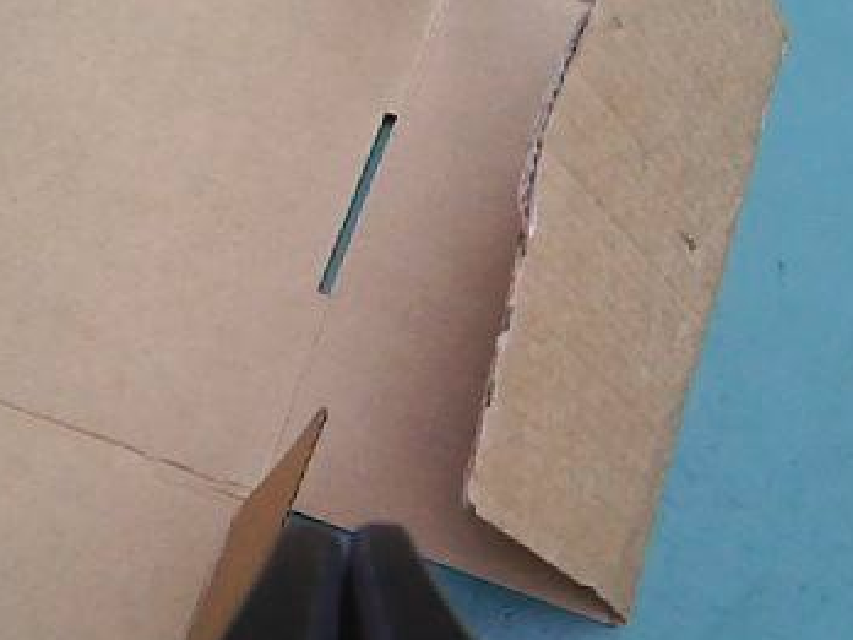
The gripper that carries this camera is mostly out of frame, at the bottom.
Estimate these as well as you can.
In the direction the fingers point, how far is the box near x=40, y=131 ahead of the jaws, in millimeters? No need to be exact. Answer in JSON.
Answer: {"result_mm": 258}
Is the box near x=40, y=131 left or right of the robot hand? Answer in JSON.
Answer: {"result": "left"}
